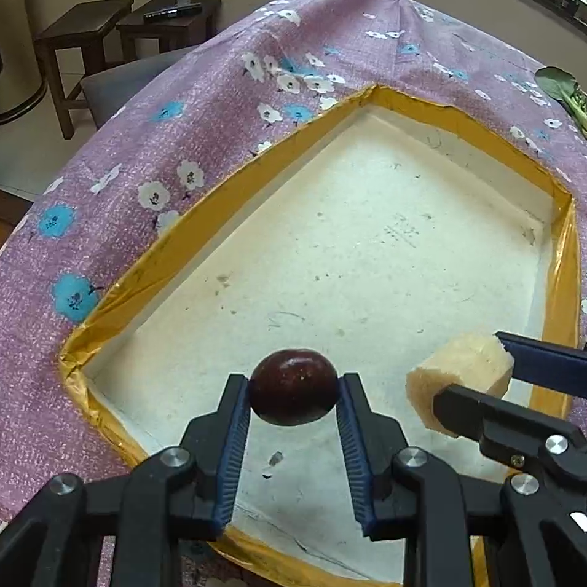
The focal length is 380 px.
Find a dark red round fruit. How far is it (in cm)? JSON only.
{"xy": [292, 386], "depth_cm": 10.9}
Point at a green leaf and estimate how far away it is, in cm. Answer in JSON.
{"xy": [571, 102], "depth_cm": 40.9}
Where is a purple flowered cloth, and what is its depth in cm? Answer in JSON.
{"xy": [187, 173], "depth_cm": 20.6}
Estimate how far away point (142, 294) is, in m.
0.156
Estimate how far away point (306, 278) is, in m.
0.199
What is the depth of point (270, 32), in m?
0.269
